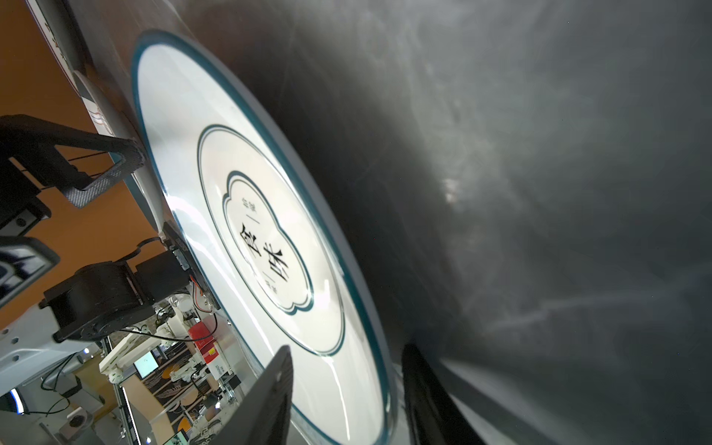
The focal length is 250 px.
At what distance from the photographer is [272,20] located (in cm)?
7.8

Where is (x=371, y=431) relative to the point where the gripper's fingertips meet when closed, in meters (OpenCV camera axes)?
(0.009, 0.035, 0.012)

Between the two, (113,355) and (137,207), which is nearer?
(137,207)

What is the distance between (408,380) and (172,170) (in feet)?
0.60

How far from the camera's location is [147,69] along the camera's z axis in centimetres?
10.8

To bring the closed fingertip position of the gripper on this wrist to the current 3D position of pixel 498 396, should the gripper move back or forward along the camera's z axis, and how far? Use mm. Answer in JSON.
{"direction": "back", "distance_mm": 17}

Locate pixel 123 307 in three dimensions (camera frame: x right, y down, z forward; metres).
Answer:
(-0.309, 0.115, 0.342)

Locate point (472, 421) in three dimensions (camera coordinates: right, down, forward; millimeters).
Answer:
(46, 70, 92)

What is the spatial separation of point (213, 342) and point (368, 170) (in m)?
0.83

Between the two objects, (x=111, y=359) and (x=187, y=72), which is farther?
(x=111, y=359)

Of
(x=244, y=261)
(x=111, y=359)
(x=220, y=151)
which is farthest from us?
(x=111, y=359)

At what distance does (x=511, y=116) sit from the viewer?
47 millimetres

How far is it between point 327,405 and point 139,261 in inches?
18.68

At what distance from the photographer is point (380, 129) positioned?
0.07 meters

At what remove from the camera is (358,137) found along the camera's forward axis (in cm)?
7.4

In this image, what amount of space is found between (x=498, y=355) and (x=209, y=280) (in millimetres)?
227

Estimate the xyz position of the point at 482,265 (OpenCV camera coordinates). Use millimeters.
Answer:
(35, 12, 64)

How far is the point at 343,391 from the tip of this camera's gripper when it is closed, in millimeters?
39

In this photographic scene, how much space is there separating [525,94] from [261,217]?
0.10 m

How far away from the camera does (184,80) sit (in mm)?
95

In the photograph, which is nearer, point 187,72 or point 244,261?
point 187,72

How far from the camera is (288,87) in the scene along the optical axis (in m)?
0.09

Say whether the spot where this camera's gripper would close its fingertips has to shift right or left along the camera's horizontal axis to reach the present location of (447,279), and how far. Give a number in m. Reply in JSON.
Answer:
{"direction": "right", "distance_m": 0.029}

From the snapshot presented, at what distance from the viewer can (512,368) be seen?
2.78 inches

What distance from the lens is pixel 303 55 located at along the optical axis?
75mm

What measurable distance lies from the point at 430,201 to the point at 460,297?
0.03m

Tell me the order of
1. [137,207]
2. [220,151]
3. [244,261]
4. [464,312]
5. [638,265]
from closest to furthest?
[638,265], [464,312], [220,151], [244,261], [137,207]
